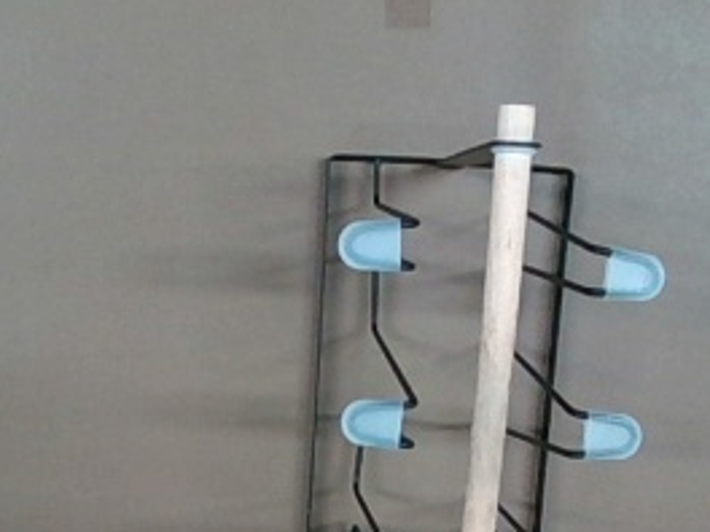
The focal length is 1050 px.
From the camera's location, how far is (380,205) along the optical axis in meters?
0.568

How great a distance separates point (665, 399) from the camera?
1.915 feet

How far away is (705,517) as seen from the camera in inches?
23.16

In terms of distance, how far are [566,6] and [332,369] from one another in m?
0.226

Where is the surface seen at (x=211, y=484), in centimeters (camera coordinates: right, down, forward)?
(-8.1, 12.3, 57.4)

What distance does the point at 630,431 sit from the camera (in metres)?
0.436

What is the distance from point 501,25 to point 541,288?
139 millimetres

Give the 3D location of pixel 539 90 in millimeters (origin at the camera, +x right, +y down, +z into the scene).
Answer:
(96, -90, 572)

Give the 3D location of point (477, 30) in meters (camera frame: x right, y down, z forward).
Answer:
(0.063, -0.120, 0.569)

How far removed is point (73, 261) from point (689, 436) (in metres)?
0.355

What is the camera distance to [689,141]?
57.7 cm

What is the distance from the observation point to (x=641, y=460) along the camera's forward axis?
0.585 metres

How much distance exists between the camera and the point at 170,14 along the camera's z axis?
0.561m

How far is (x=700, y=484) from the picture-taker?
0.587 meters

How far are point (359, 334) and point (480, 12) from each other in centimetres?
17.9

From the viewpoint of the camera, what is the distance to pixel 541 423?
1.907 feet

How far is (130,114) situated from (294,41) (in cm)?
9.4

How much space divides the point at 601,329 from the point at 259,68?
0.231 m
